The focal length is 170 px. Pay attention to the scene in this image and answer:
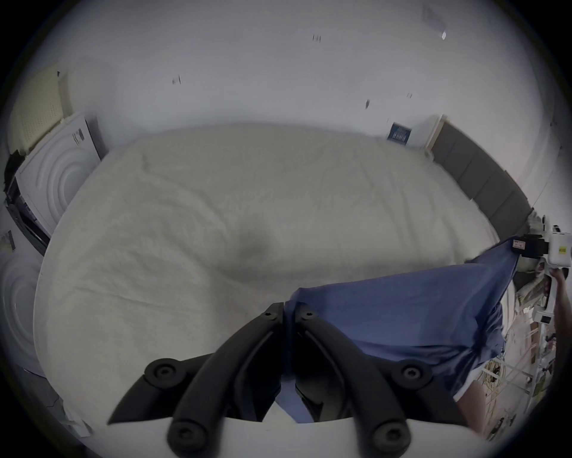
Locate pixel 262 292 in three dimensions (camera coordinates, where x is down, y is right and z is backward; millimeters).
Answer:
(97, -38, -251)

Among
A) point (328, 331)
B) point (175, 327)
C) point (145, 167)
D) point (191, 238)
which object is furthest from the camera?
point (145, 167)

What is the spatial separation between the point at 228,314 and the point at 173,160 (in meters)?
0.499

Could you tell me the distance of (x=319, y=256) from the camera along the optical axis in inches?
11.82

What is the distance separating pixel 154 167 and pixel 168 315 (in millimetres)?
465

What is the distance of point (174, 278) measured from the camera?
239mm

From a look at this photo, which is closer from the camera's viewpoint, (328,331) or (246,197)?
(328,331)

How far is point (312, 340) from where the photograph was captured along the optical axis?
0.068 m

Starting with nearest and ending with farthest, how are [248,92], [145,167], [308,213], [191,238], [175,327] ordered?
[175,327]
[191,238]
[308,213]
[145,167]
[248,92]

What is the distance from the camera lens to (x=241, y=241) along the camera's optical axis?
0.299m

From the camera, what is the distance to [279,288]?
25.9cm

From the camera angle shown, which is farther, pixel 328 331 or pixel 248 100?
pixel 248 100

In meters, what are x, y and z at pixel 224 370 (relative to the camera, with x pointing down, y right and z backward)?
(0.050, -0.022, -0.044)

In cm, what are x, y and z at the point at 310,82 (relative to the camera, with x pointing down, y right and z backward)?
(-70.2, 11.4, -60.5)

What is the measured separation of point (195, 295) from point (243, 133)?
61.2 centimetres

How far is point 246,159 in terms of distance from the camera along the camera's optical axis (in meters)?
0.468

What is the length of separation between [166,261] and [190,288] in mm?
74

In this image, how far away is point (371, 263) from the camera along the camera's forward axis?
0.997ft

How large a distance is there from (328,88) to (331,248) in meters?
0.805

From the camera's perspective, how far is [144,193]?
0.344m

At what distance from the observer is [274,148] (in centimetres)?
52.7

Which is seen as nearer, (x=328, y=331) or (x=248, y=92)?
(x=328, y=331)

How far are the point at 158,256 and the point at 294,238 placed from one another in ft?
0.861
